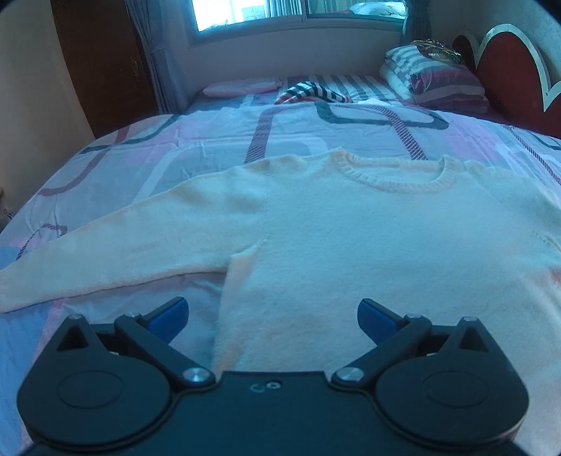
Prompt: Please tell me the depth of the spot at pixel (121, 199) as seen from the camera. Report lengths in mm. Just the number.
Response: 316

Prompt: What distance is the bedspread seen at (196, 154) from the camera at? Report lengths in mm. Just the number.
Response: 372

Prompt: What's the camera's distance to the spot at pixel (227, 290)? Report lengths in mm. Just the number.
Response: 193

